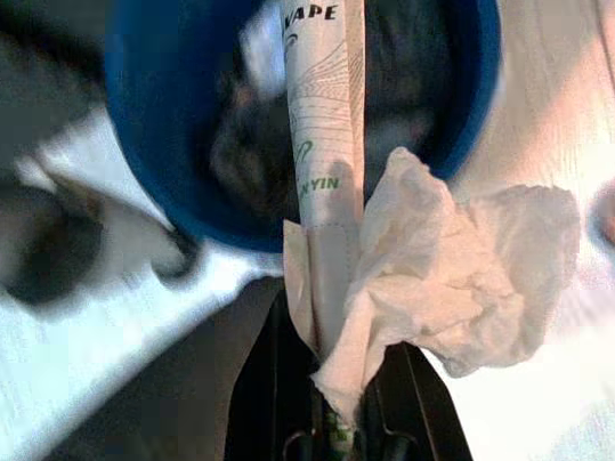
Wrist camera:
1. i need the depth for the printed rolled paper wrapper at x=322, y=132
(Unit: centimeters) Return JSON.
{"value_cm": 10.3}
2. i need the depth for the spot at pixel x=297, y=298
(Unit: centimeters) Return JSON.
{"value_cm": 8.1}
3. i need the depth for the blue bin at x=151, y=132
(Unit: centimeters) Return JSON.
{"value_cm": 41.2}
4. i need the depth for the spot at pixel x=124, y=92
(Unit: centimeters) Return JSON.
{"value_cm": 38.7}
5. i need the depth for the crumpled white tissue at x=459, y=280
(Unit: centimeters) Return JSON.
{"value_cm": 8.1}
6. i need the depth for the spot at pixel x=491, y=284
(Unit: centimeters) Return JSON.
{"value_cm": 8.3}
